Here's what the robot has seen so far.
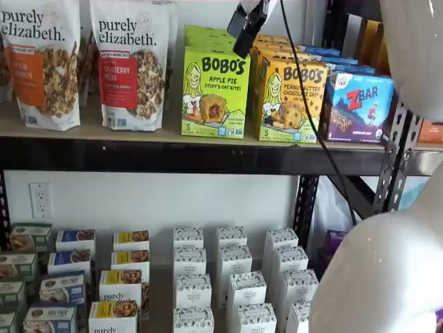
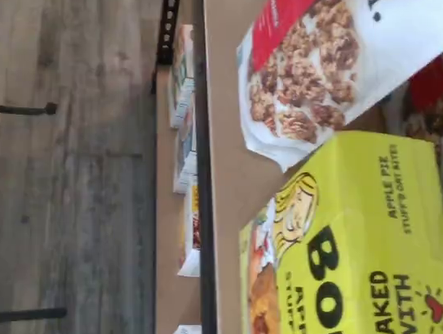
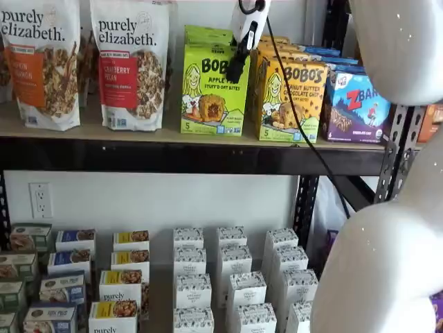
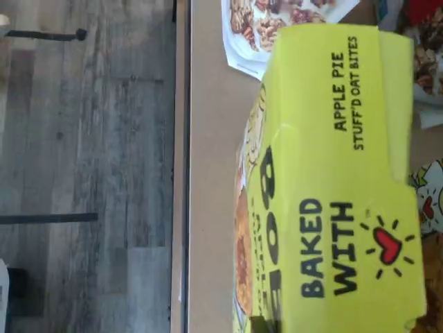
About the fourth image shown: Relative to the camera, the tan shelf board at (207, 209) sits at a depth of 11.0 in.
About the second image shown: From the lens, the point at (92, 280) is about 39.6 in away.
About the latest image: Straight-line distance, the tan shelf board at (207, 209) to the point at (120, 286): 28.5 in.
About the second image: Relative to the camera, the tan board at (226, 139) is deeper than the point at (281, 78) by 2.2 in.
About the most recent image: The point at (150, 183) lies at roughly 39.3 in from the camera.
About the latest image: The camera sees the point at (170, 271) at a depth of 37.5 in.
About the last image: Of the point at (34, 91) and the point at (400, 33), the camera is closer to the point at (400, 33).
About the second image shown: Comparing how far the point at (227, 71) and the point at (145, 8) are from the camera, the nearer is the point at (227, 71).
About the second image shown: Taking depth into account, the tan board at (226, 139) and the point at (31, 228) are 30.6 in apart.
